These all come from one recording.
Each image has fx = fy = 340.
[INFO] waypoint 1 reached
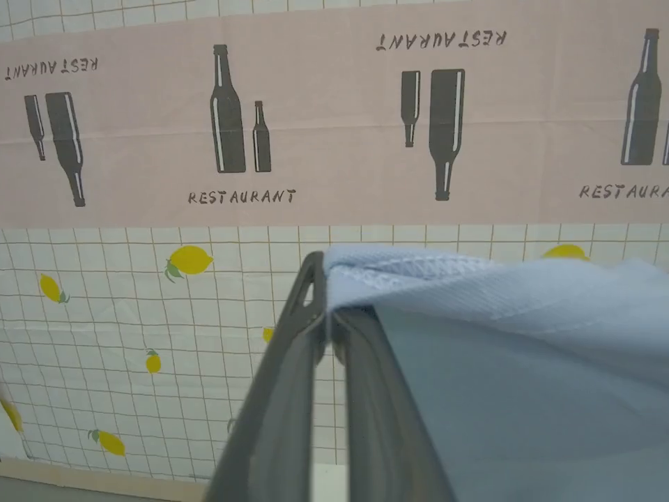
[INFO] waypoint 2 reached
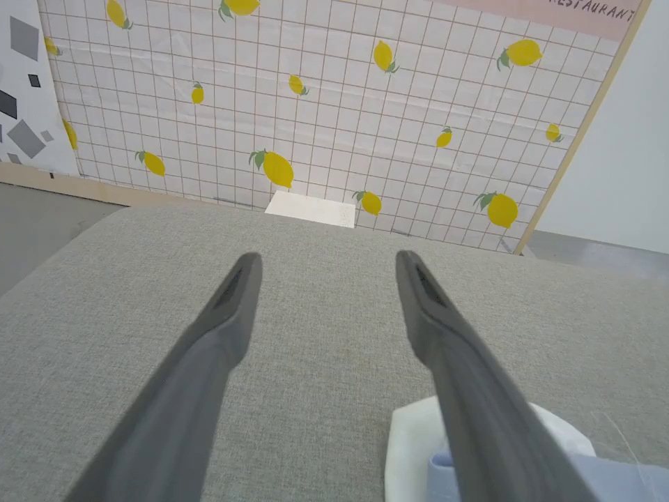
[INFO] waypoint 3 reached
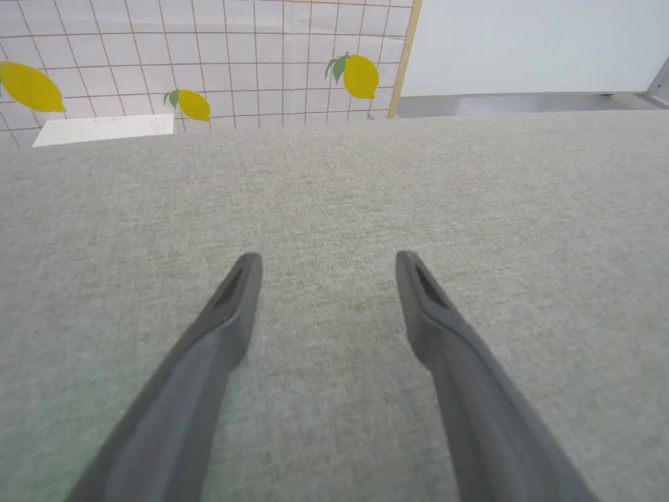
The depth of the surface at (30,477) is 6.6 cm.
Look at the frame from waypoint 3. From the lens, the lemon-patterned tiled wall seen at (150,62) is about 54.9 cm away.
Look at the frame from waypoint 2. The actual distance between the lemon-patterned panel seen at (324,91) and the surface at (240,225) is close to 52.1 cm.
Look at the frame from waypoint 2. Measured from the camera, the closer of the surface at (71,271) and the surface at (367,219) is the surface at (71,271).
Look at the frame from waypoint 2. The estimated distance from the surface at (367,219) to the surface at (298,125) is 31.2 cm.
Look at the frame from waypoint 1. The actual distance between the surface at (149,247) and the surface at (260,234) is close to 19.7 cm.
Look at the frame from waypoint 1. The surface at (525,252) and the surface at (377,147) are 28.1 cm apart.
